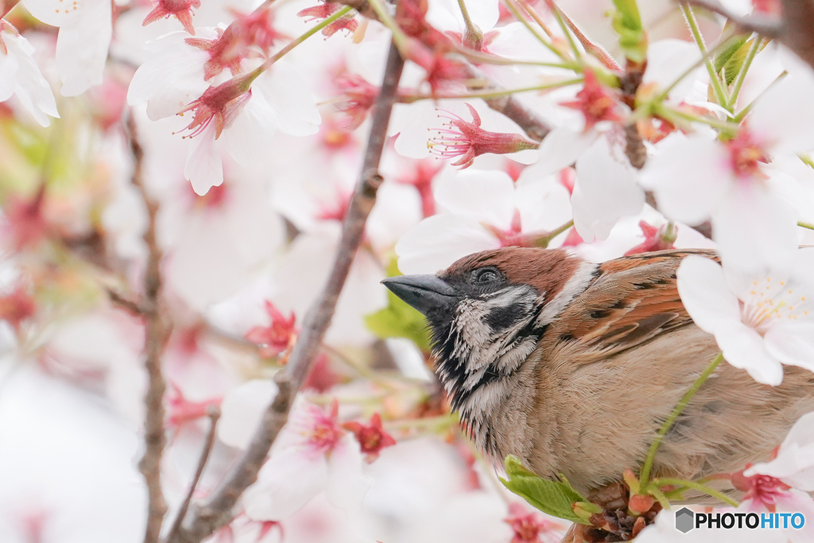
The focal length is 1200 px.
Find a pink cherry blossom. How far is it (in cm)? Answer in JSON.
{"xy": [308, 467], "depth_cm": 17.7}
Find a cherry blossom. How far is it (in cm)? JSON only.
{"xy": [482, 218], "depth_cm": 18.2}
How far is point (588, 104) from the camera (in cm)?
13.2
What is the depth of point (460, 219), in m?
0.182
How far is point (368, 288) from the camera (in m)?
0.221
